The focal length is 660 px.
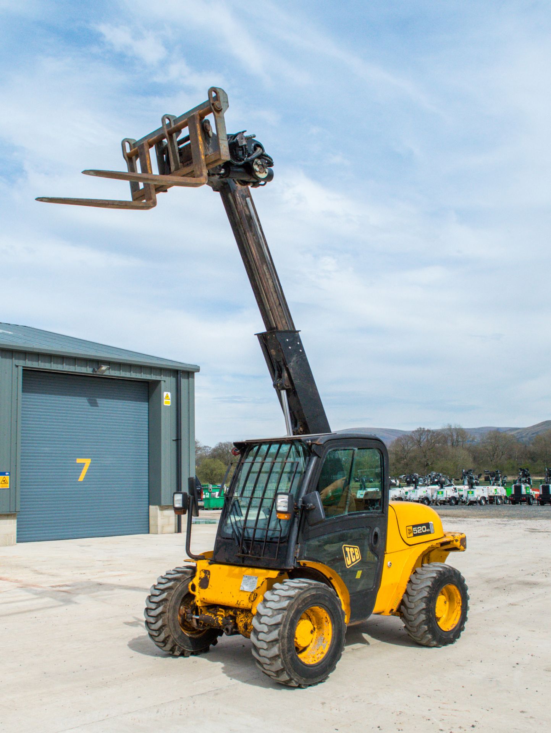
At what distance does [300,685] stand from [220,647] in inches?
72.3

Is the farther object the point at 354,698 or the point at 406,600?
the point at 406,600

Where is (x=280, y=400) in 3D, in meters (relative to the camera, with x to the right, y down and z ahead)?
(0.05, 0.37, 7.19)

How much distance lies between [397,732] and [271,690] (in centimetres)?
130

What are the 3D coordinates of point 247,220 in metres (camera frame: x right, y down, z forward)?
(-0.29, -1.53, 6.93)

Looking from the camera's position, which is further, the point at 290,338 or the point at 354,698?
the point at 290,338

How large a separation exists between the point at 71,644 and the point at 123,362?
13665 mm

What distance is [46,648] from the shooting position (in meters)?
7.30

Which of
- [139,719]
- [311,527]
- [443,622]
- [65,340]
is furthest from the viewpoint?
[65,340]

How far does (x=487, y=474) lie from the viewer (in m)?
51.6

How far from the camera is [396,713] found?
5031mm

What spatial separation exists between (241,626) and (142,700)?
107 centimetres

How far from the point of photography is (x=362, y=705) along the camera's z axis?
5230mm

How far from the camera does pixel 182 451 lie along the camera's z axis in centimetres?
2183

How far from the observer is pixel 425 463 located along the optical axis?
242 feet

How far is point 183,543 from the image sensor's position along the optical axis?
18219mm

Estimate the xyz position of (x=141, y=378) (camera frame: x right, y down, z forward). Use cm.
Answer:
(-429, 37, 2119)

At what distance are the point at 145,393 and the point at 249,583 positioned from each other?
53.7ft

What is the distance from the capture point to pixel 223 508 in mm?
7047

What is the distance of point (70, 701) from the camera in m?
5.48

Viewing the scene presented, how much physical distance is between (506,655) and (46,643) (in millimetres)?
5004

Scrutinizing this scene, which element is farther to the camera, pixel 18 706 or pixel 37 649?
pixel 37 649

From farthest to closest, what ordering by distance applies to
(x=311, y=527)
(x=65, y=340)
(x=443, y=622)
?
1. (x=65, y=340)
2. (x=443, y=622)
3. (x=311, y=527)
